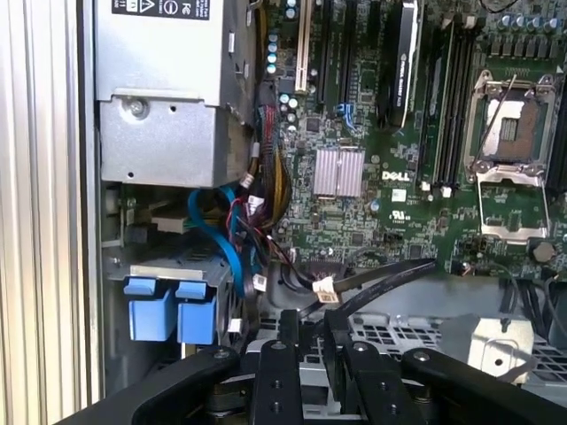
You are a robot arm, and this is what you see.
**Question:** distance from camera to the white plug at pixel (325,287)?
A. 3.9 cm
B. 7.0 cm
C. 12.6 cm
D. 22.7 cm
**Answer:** D.

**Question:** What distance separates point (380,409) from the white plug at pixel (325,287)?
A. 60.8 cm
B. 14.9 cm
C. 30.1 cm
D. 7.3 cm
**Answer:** B.

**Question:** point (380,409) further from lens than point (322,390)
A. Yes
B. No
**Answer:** B.

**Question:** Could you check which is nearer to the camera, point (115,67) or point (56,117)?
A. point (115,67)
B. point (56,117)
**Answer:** A.

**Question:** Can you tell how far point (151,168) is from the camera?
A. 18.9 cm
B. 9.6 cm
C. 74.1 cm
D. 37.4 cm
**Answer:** A.

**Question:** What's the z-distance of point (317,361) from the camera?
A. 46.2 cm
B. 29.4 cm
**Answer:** B.

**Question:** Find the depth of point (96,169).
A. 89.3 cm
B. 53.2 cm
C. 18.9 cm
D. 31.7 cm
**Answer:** C.

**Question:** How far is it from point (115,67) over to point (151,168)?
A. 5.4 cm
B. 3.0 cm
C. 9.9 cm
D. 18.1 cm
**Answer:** A.

